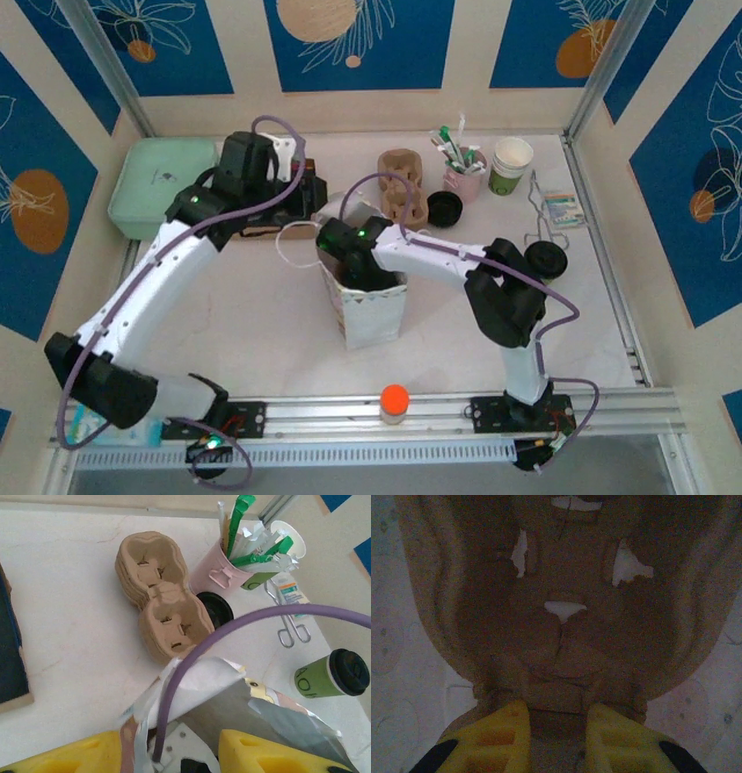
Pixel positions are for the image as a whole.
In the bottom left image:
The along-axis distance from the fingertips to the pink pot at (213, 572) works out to 399 mm.
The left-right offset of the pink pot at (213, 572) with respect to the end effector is 82 mm to the right.
